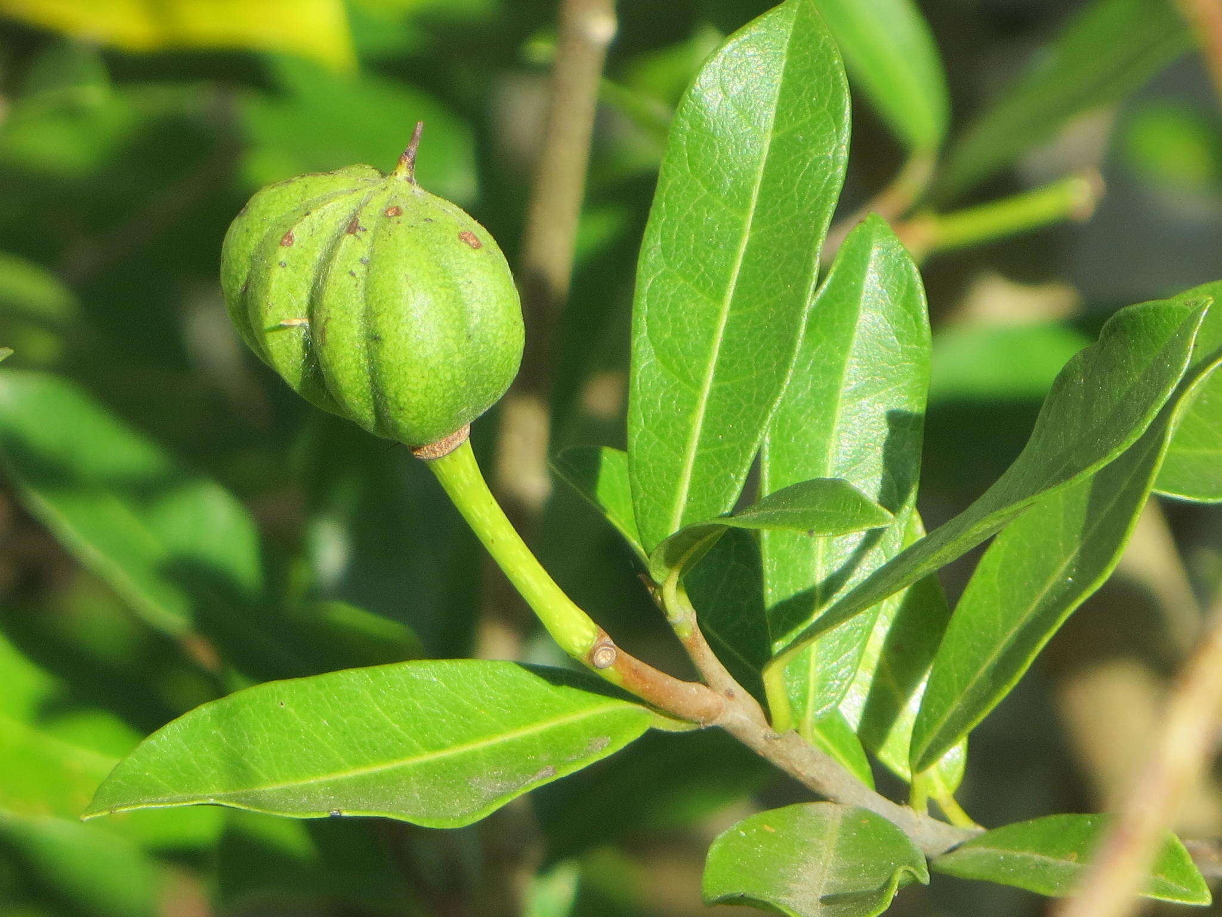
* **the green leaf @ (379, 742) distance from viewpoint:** 15.9cm.
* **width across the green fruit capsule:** 2.4cm.
